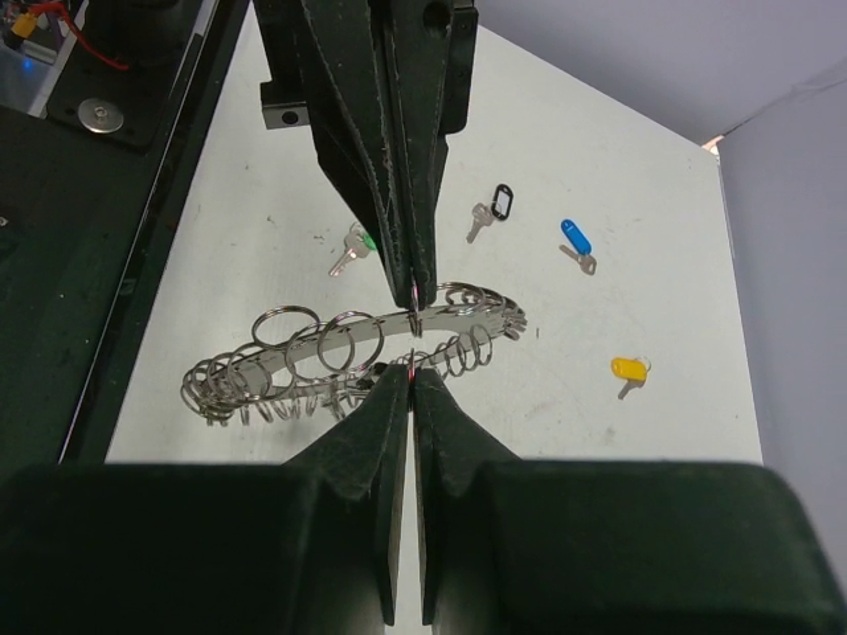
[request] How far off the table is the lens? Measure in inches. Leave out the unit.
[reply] 15.5
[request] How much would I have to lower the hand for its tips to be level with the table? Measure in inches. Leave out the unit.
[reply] 10.3
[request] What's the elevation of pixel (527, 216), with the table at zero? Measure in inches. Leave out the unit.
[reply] 0.0
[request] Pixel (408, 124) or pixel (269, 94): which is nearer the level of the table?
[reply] pixel (269, 94)
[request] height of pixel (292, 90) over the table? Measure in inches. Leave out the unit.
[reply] 9.3
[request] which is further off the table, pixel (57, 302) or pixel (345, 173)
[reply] pixel (345, 173)
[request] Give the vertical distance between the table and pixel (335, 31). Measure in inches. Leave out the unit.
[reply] 11.4
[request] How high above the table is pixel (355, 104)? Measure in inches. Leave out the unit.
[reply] 11.1
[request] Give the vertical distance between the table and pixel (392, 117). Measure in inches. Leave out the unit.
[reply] 11.2
